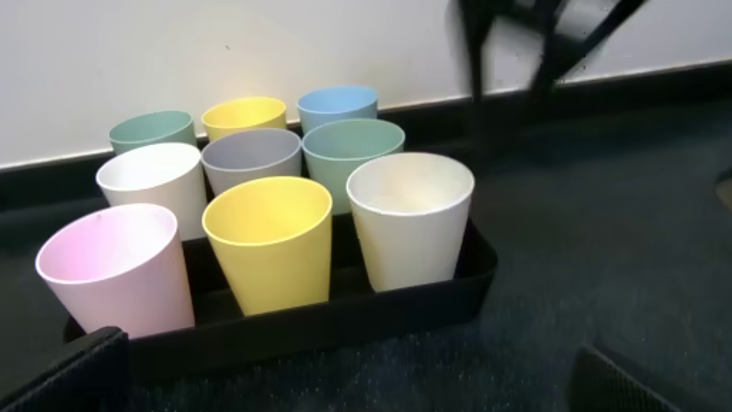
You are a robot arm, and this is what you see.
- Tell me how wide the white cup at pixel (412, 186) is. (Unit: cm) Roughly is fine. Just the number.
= 7
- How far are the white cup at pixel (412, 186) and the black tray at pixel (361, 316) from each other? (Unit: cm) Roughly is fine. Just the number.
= 10
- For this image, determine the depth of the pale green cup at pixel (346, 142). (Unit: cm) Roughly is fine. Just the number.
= 40
